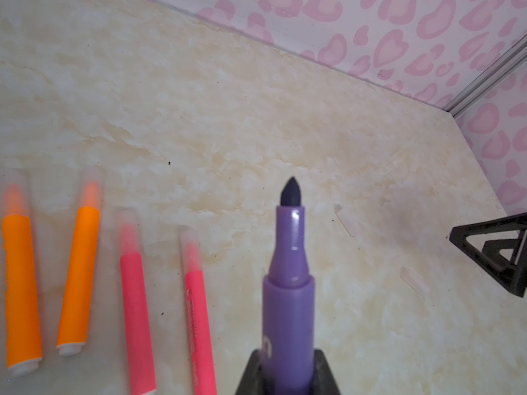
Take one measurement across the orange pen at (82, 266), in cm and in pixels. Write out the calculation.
Physical size ≈ 14.1 cm
Edges: (69, 355), (97, 167)
Size in the image = √((97 − 69)² + (355 − 167)²) = 190 px
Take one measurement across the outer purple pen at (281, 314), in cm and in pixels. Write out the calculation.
Physical size ≈ 1.3 cm
Edges: (263, 314), (314, 315)
Size in the image = √((314 − 263)² + (315 − 314)²) = 51 px
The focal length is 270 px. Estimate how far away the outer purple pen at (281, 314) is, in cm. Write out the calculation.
Distance from the camera = focal length × physical size ÷ size in the image = 270 × 1.3 ÷ 51 = 6.9 cm
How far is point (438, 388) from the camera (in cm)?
30.2
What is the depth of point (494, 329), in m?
0.392
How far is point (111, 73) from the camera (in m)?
0.291
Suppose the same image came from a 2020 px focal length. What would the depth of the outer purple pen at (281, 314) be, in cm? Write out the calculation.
Distance from the camera = focal length × physical size ÷ size in the image = 2020 × 1.3 ÷ 51 = 51.5 cm
